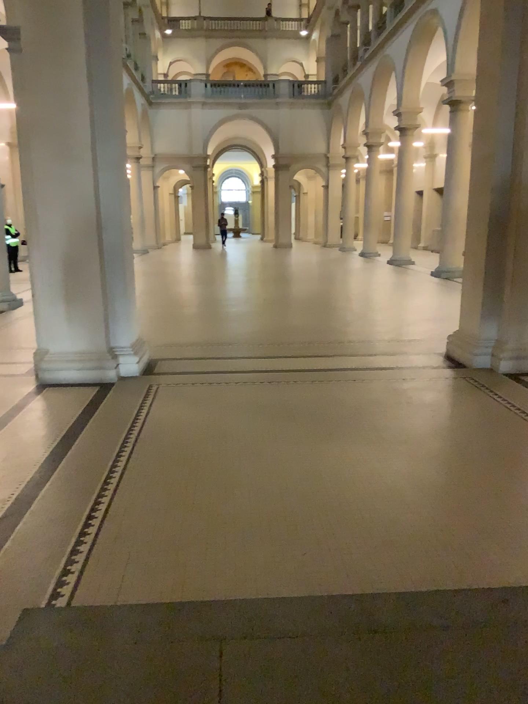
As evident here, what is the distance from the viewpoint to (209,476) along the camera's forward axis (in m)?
3.47

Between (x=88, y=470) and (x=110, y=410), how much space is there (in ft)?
3.72

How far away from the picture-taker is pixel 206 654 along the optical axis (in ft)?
6.76

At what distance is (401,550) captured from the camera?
8.79ft

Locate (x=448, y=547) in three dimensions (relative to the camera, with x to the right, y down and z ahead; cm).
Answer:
(86, 94, 270)

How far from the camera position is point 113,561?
261 centimetres

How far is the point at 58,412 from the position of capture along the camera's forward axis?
15.0ft

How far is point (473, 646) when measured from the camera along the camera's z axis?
2096 mm

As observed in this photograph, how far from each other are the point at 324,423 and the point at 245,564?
185 centimetres

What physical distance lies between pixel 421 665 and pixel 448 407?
2.82m

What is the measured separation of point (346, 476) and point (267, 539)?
833 millimetres

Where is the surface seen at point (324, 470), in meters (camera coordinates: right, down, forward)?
(0.37, 0.76, 3.53)

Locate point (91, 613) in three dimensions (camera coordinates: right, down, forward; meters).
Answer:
(-0.67, 1.05, 2.27)

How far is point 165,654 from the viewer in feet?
6.77

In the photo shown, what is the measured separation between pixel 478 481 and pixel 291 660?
176 cm

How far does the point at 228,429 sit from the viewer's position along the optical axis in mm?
4223

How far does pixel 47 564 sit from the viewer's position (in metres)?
2.58
